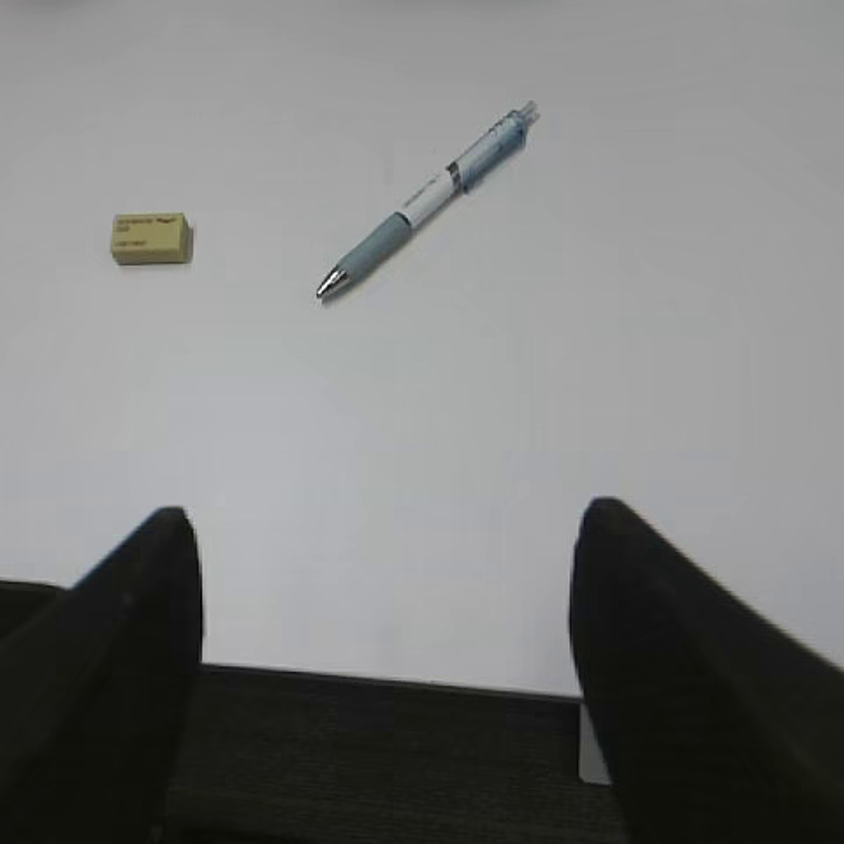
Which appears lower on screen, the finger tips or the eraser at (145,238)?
the finger tips

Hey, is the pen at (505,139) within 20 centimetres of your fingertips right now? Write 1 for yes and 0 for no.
0

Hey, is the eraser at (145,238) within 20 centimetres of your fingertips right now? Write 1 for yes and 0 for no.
0

